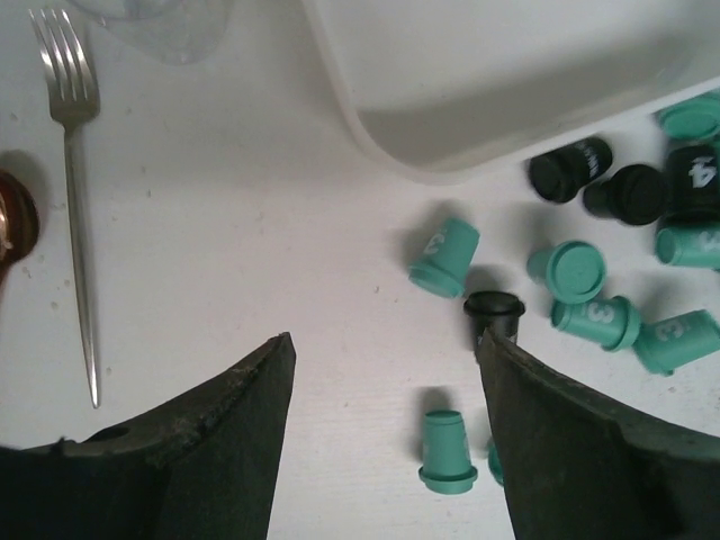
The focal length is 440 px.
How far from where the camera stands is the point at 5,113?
251mm

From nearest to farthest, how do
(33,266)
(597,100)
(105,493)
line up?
1. (105,493)
2. (33,266)
3. (597,100)

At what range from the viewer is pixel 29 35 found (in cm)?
24.9

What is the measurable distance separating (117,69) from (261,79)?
83 mm

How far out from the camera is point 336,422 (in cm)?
28.6

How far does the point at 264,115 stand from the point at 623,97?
229 mm

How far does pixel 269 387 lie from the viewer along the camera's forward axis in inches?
4.46

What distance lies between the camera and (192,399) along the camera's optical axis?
0.090 metres

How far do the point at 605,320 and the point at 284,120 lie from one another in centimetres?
22.9

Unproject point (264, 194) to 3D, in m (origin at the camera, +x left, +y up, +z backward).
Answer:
(0.059, 0.048, -0.269)

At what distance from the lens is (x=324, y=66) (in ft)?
0.865

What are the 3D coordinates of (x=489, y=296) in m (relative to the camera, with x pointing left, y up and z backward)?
(-0.079, -0.015, -0.269)

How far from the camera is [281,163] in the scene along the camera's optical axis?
26.8 centimetres

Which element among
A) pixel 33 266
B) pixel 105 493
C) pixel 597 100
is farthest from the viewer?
pixel 597 100

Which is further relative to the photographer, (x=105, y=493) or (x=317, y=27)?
(x=317, y=27)

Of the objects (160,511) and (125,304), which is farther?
(125,304)

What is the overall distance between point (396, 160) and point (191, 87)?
0.425 ft

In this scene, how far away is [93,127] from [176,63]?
0.201 ft

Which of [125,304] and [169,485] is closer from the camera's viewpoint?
[169,485]

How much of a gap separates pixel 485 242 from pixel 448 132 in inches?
2.89

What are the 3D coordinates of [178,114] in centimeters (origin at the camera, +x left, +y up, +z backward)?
(10.9, 9.4, -26.0)

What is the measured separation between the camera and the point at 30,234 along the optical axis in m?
0.248

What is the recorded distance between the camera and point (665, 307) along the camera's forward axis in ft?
0.985
